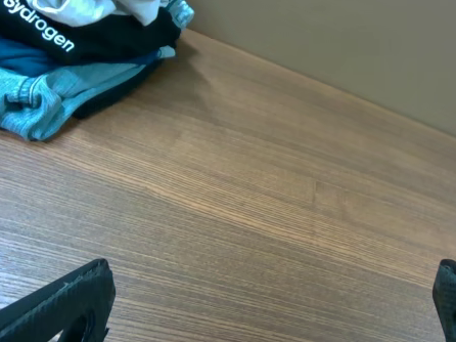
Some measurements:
Prompt: Is the cloth at [25, 104] left or right of the gripper, and by how much?
Response: Something like 215 mm left.

Prompt: Along the direction of approach, how far does the cloth at [25, 104] lie ahead of the tips?
Response: 201 mm from the fingertips.

